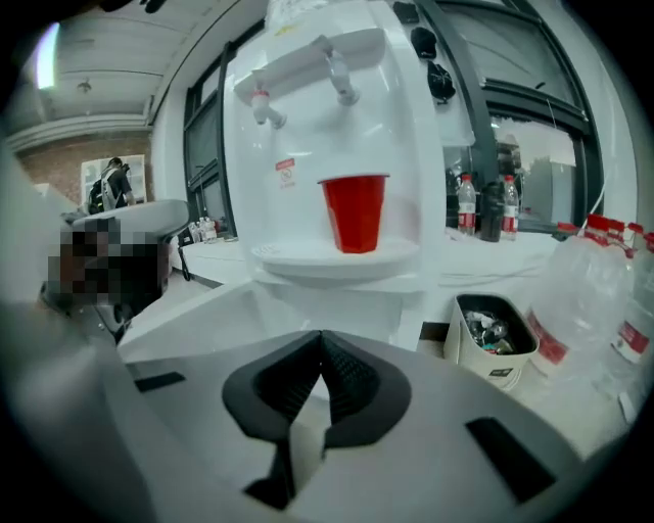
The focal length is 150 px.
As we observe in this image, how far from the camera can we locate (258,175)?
0.222 m

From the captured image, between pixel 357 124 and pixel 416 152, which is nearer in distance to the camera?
pixel 416 152

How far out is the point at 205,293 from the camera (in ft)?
0.740

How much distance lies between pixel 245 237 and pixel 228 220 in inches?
46.37

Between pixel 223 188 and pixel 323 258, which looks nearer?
pixel 323 258

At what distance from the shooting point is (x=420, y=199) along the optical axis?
0.465 feet

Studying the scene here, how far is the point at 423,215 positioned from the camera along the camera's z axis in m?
0.142

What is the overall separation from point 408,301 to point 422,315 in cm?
3.6

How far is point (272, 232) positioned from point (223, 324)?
7.03 inches

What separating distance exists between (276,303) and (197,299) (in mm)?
151

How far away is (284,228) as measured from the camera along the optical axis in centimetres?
23.8

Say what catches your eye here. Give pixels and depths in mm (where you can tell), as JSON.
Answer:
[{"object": "small bin", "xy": [496, 336]}, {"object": "cup", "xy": [354, 212], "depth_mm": 137}]

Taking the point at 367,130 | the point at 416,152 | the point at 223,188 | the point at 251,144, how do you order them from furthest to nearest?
the point at 223,188 > the point at 251,144 > the point at 367,130 > the point at 416,152

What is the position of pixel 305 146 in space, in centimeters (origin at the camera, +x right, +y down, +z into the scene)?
(-3.1, -15.4, 18.8)

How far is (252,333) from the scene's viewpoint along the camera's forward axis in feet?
0.887

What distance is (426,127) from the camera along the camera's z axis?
0.113 m

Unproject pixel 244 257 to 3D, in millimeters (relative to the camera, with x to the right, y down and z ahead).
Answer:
(-145, 2, 252)

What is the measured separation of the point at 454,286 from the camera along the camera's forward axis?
1.353 feet
